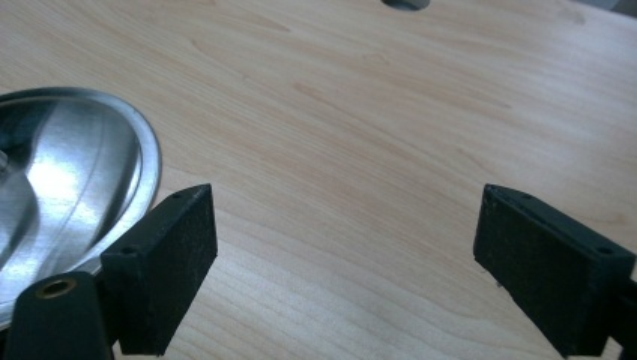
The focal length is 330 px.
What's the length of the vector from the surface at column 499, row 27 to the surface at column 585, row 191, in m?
0.166
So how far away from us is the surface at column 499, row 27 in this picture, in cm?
28.5
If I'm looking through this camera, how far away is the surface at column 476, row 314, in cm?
15.4
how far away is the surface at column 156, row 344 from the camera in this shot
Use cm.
6.8
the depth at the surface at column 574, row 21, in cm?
29.7
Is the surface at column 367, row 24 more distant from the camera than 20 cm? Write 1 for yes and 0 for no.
1
